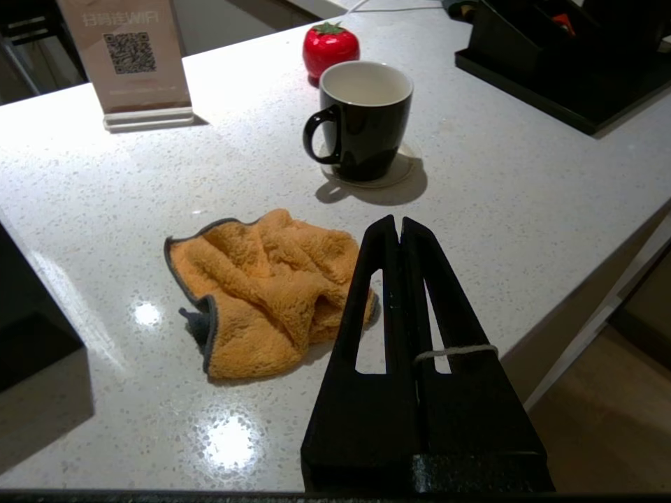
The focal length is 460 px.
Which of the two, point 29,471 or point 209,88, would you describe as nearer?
point 29,471

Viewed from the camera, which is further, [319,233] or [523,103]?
[523,103]

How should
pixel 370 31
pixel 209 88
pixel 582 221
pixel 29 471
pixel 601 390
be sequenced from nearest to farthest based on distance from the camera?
pixel 29 471 < pixel 582 221 < pixel 209 88 < pixel 370 31 < pixel 601 390

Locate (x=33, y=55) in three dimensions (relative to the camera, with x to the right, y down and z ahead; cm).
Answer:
(-101.5, -66.2, 158.2)

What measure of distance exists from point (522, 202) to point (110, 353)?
40.5 centimetres

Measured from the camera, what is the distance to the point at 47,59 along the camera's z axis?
1617mm

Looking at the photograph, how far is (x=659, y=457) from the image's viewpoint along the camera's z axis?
108.0 cm

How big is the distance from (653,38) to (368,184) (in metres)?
0.543

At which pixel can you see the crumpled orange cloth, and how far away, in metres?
(260, 293), 0.340 metres

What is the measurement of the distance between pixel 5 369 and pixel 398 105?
0.360 metres

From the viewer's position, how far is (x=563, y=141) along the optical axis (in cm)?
54.8

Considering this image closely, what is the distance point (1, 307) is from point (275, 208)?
0.234 m

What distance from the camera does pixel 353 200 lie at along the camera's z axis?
0.460m

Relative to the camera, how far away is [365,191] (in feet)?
1.545

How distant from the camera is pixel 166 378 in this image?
32.2 cm

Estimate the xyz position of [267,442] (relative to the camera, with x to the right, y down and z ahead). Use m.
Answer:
(-0.043, 0.123, 0.292)

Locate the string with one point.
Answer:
[456,351]

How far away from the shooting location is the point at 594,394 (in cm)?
118.1

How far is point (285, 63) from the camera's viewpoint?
657 mm
